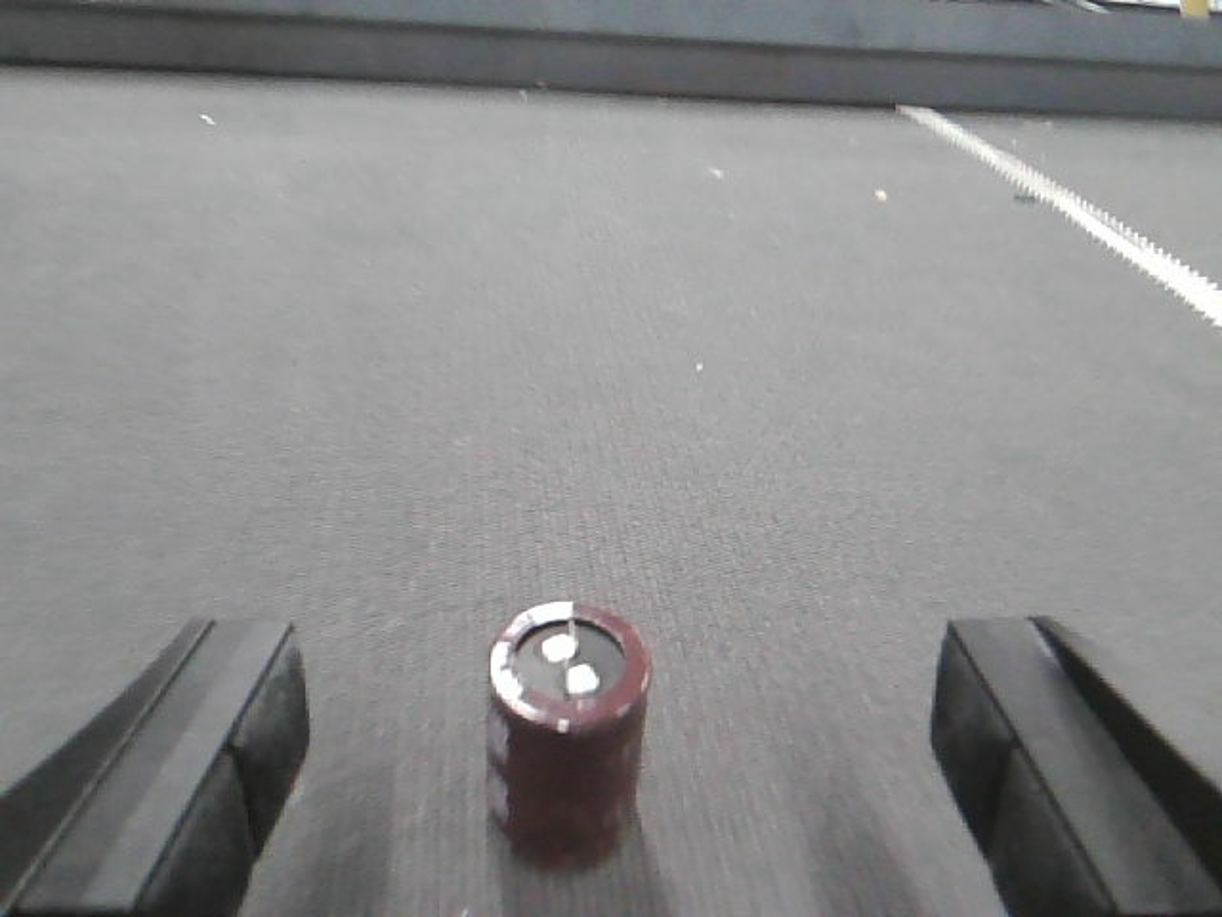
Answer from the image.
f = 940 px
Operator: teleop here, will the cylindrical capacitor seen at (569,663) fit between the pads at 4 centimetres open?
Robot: Yes.
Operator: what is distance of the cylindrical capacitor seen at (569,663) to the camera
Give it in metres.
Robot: 0.168 metres.
